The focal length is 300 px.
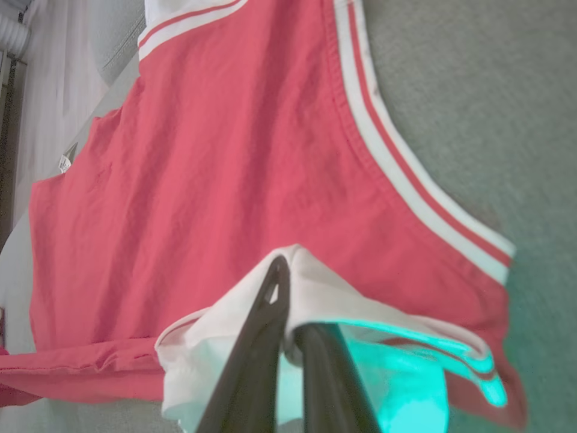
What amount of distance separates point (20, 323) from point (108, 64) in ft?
1.336

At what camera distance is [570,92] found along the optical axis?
106 millimetres

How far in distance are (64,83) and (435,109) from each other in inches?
85.10

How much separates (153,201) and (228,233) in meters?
0.083

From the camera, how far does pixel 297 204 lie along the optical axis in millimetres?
151

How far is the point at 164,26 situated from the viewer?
228 mm

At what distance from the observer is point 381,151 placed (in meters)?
0.136

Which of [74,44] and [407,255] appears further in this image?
[74,44]

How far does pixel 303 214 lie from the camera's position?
148 millimetres

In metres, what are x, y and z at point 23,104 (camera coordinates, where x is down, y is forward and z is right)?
(-0.839, 2.208, -1.984)

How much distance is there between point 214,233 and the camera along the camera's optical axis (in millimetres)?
176

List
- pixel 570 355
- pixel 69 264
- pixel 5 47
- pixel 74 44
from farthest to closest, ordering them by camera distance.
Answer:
pixel 5 47, pixel 74 44, pixel 69 264, pixel 570 355

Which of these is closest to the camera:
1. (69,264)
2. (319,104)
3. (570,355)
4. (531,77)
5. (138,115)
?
(570,355)

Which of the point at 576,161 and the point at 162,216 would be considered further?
the point at 162,216

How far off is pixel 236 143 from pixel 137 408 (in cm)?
20.9

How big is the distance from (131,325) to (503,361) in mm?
218

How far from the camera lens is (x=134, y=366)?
0.610 ft

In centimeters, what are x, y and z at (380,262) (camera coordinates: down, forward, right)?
(2.0, 12.7, 4.0)

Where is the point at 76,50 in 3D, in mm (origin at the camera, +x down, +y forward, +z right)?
(-927, 1681, -1188)

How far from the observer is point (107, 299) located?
22.4cm

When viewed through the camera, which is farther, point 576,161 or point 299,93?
point 299,93

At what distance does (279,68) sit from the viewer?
17.2 centimetres

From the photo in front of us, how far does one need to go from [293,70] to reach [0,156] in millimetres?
3072
